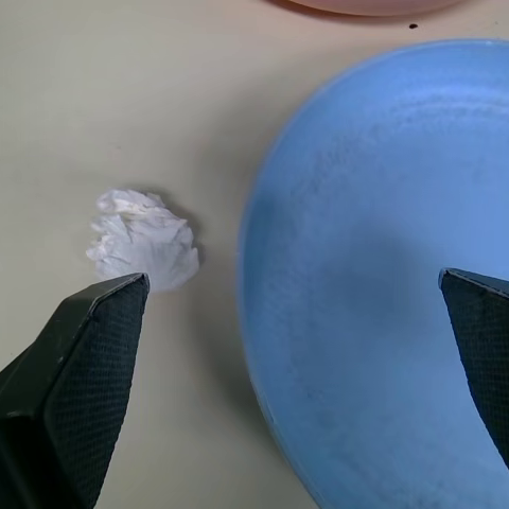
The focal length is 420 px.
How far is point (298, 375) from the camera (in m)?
0.13
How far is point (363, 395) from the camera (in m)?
0.13
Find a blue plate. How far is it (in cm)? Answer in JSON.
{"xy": [445, 154], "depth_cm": 17.1}
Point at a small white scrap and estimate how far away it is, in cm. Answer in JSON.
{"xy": [144, 239], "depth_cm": 14.4}
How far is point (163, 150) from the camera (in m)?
0.17
